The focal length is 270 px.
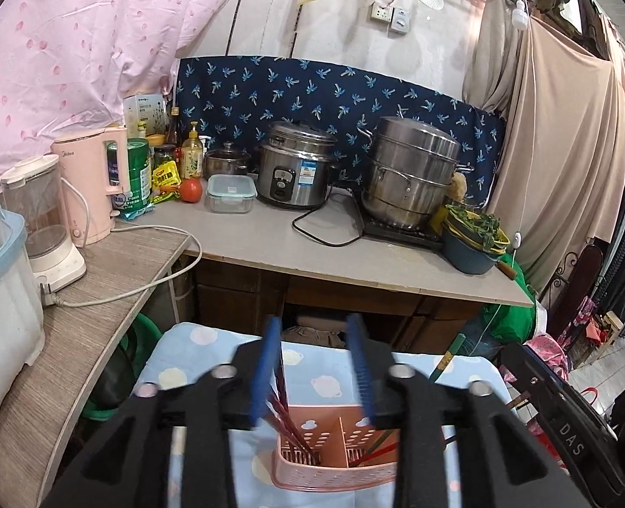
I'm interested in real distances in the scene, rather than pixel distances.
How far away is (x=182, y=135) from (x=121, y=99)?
32.3 centimetres

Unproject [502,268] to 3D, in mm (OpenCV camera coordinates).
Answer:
(711, 57, 813)

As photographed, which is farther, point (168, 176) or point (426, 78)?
point (426, 78)

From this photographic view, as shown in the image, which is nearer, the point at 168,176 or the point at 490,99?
the point at 168,176

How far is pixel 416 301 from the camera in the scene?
2.620ft

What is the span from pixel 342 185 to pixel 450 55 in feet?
2.809

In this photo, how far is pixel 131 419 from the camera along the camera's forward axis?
0.053 meters

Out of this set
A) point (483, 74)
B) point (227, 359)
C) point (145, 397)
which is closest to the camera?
point (145, 397)

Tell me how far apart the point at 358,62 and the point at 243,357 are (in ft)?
3.944

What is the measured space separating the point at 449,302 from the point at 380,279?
1.169 feet

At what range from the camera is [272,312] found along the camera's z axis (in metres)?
0.826

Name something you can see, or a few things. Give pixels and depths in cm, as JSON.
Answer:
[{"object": "counter", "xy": [312, 248], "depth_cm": 67.6}, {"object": "pink perforated utensil basket", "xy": [333, 468], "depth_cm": 16.3}, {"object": "pink kettle", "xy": [91, 187], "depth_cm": 40.8}, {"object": "steel steamer pot", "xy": [411, 174], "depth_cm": 69.2}, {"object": "rice cooker", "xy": [294, 170], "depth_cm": 77.2}, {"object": "blue dotted cloth", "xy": [191, 360], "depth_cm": 37.4}]

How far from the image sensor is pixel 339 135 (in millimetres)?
996

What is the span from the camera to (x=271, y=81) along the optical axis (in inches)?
34.18

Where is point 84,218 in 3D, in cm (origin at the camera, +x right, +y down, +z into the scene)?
(-48.9, -7.4, 41.0)

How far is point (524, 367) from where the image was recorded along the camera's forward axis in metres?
0.120

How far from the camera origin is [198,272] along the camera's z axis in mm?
734

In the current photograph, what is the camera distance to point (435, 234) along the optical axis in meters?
0.819
